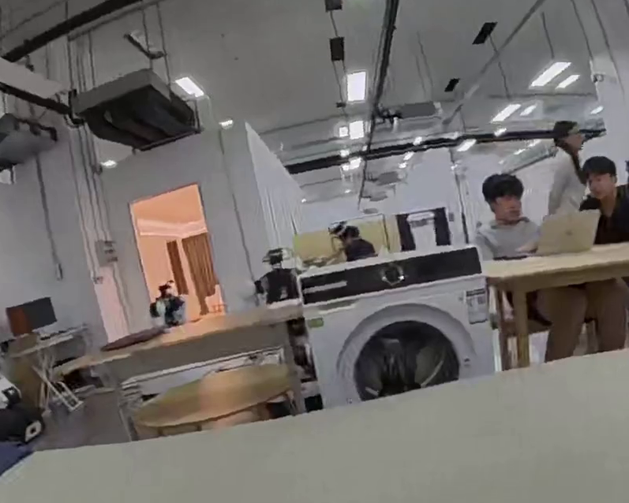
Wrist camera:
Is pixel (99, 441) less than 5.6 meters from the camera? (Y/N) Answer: Y.
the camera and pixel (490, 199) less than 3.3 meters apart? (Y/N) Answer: Y.
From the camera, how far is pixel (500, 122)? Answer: 8.34 meters.
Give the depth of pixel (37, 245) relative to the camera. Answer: 5.73 meters.
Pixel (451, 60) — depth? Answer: 8.65 meters.
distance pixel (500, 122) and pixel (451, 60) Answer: 1.64 meters.
